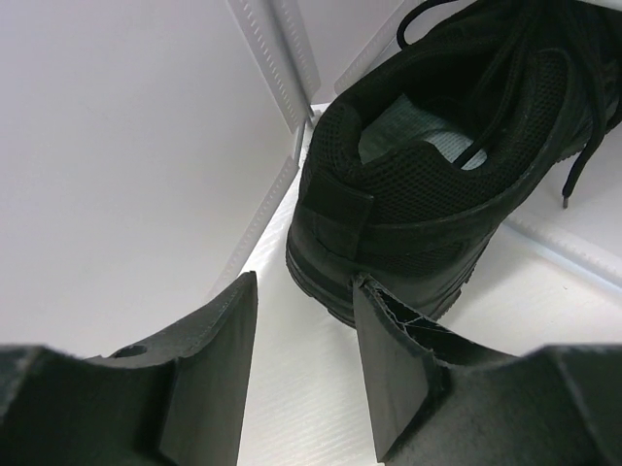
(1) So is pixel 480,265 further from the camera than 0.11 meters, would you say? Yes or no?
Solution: Yes
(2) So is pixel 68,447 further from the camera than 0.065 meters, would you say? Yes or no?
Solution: No
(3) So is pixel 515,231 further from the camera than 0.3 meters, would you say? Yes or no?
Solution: No
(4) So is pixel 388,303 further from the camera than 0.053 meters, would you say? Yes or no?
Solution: Yes
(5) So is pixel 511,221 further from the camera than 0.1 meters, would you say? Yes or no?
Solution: Yes
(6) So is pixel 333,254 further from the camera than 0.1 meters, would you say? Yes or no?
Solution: Yes
